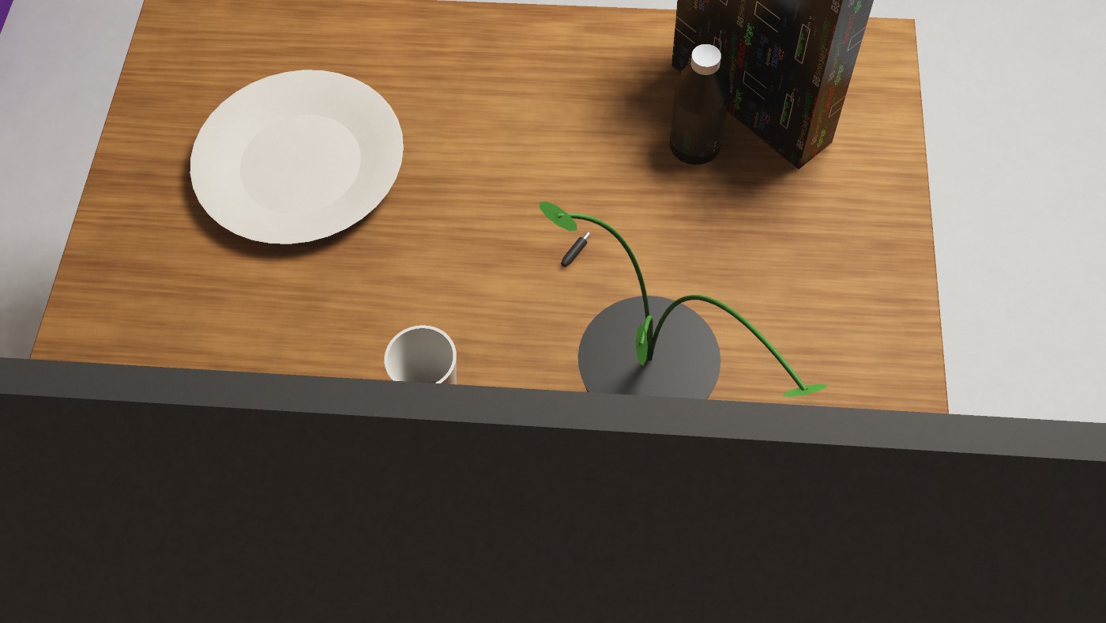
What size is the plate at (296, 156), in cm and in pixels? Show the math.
Real size ≈ 23.8 cm
Endpoints: (193, 185), (399, 128)
Size in pixels = sqrt((399 - 193)^2 + (185 - 128)^2) = 214 px
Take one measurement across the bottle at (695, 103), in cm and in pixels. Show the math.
Real size ≈ 5.7 cm
Endpoints: (673, 101), (726, 107)
Size in pixels = sqrt((726 - 673)^2 + (107 - 101)^2) = 53 px
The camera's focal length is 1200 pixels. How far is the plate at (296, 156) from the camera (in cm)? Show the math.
Distance = focal length * real size / size in pixels = 1200 * 23.8 / 214 = 133.5 cm
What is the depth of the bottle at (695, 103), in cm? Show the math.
Distance = focal length * real size / size in pixels = 1200 * 5.7 / 53 = 129.1 cm
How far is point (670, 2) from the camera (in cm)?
230.5
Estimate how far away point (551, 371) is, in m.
1.231
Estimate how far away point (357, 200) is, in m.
1.325
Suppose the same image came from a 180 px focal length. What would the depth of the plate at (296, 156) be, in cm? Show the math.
Distance = focal length * real size / size in pixels = 180 * 23.8 / 214 = 20.0 cm
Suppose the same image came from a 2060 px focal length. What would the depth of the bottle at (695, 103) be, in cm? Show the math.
Distance = focal length * real size / size in pixels = 2060 * 5.7 / 53 = 221.5 cm
